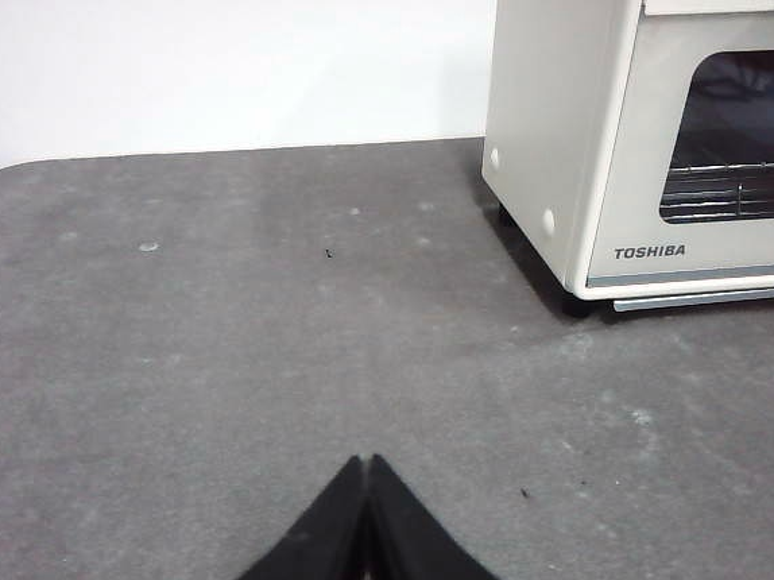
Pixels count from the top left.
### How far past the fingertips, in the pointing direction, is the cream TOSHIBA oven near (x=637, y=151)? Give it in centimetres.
I'd say 21.8 centimetres.

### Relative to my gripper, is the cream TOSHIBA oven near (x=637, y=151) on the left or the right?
For the cream TOSHIBA oven near (x=637, y=151), it's right.

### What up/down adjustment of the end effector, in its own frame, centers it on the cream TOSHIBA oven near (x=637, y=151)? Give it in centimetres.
Nudge it 4.4 centimetres up.

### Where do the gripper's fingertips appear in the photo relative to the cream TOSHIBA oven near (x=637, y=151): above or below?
The gripper's fingertips appear below the cream TOSHIBA oven near (x=637, y=151) in the photo.

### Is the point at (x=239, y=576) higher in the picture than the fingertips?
No.

